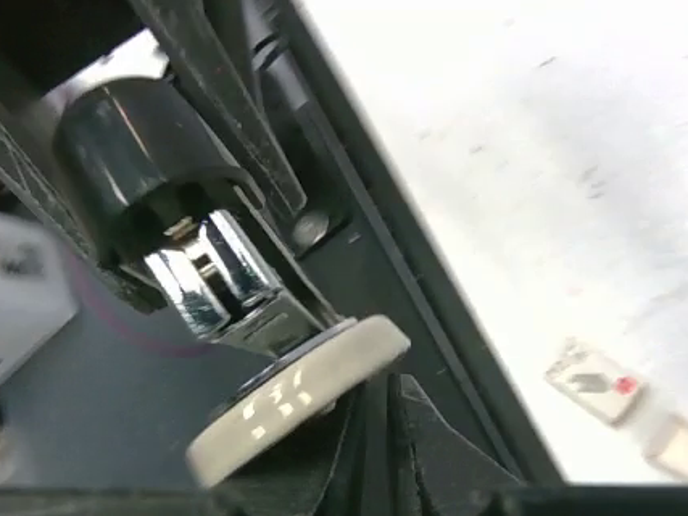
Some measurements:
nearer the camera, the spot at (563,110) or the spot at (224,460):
The spot at (224,460)
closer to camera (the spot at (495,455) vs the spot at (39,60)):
The spot at (39,60)
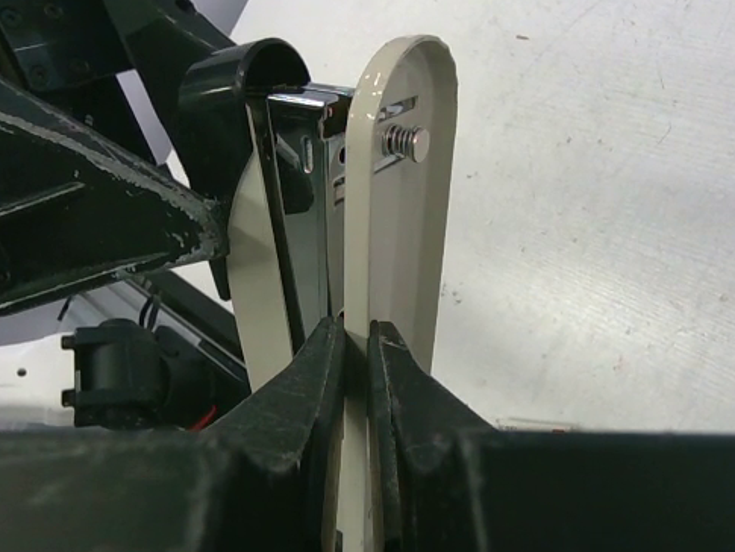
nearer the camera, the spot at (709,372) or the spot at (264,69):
The spot at (264,69)
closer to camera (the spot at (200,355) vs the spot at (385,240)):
The spot at (385,240)
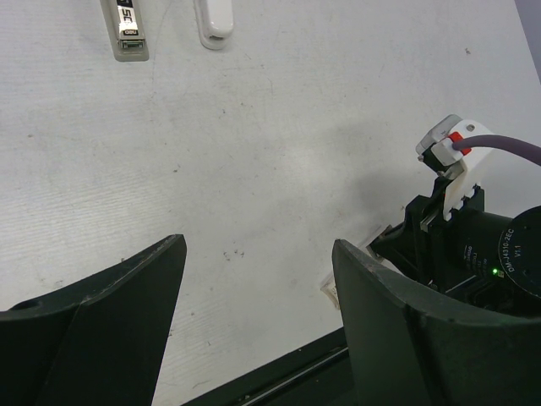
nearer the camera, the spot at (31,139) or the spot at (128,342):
The spot at (128,342)
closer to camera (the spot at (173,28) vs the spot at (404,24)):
The spot at (173,28)
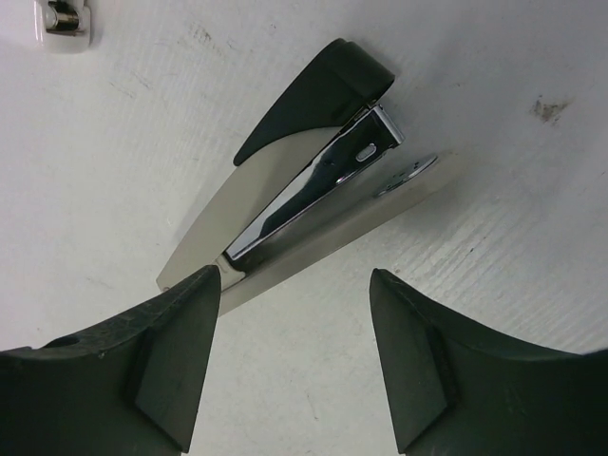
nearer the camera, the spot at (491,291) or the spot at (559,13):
The spot at (559,13)
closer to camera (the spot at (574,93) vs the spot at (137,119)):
The spot at (574,93)
